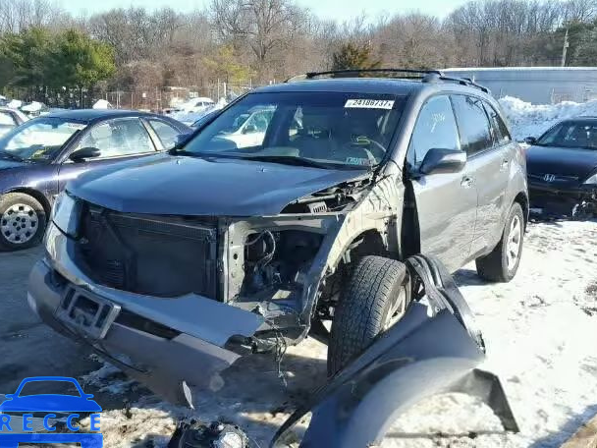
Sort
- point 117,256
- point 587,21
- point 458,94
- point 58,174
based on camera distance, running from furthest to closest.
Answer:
point 587,21, point 58,174, point 458,94, point 117,256

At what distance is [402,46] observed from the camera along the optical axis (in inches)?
2408

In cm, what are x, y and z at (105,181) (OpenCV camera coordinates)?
(-114, -25, 357)

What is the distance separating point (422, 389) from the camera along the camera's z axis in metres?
2.93

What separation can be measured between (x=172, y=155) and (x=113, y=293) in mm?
1735

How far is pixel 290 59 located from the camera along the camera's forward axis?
56.3 m

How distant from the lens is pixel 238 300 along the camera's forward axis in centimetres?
308

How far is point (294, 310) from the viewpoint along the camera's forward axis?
301 cm

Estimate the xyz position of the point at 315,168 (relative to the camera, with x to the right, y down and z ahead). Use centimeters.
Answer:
(11, -35, 385)

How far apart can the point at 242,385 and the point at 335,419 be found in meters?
1.19

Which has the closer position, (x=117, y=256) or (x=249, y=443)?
(x=249, y=443)

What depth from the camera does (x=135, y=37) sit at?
59418 millimetres

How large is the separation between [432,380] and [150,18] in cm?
6598

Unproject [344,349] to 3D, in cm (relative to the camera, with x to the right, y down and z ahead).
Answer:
(24, 67, 324)

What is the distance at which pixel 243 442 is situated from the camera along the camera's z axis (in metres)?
2.80

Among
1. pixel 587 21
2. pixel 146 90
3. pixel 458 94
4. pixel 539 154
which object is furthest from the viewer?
pixel 587 21

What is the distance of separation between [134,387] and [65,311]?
0.85 m

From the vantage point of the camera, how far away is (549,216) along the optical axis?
9.29 m

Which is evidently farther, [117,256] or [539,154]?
[539,154]

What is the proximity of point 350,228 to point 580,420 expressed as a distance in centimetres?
179

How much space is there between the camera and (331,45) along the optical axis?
205 feet

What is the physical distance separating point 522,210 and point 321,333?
3.65 metres

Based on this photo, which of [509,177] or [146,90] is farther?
[146,90]
